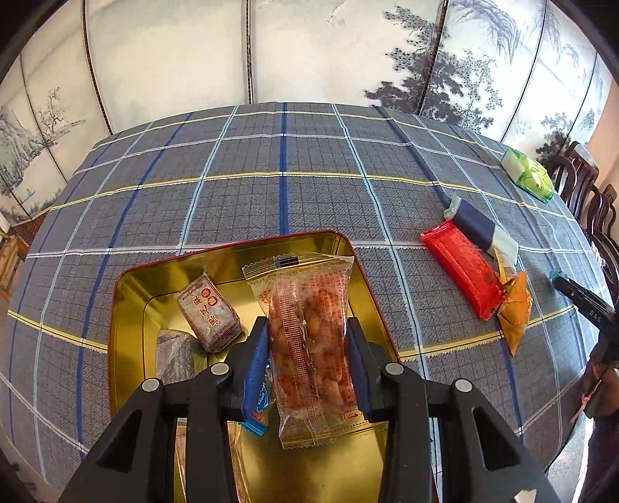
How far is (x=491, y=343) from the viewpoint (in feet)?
0.561

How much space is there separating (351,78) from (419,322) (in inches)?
24.80

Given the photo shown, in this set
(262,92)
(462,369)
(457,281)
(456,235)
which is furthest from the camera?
(262,92)

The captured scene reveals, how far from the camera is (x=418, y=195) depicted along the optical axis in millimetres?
274

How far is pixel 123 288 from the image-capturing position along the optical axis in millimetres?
135

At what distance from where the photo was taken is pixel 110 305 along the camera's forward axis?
0.169m

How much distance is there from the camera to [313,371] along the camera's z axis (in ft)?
0.343

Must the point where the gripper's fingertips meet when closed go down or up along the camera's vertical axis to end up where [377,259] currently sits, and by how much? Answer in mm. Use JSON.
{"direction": "up", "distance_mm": 39}

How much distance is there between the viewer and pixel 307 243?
168 mm

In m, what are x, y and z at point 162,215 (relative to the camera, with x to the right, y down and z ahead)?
(-0.166, -0.055, 0.232)

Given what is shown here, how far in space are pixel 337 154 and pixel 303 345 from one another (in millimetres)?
282

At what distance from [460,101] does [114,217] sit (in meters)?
0.926

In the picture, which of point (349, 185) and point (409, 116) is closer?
point (349, 185)

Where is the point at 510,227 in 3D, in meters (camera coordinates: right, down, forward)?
(0.312, -0.056, 0.265)

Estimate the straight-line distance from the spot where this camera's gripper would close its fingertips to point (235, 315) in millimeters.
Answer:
54

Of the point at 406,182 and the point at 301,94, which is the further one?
the point at 301,94

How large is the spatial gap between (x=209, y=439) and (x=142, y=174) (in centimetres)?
36.9

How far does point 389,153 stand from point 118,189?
41.9 cm

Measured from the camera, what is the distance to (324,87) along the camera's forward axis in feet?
1.696

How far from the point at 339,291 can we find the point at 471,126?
905 mm

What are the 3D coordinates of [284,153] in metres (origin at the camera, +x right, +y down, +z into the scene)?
(-0.033, -0.153, 0.304)

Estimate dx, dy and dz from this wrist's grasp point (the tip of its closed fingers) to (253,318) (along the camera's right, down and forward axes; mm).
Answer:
(-42, 8, 47)

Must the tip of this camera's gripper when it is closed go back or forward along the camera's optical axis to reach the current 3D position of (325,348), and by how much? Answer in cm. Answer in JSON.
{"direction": "back", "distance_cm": 2.3}

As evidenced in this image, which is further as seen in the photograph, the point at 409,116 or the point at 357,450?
the point at 409,116

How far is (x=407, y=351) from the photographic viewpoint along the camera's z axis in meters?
0.169

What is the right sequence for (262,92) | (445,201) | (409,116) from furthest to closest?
(262,92) > (409,116) > (445,201)

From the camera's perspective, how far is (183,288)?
0.572ft
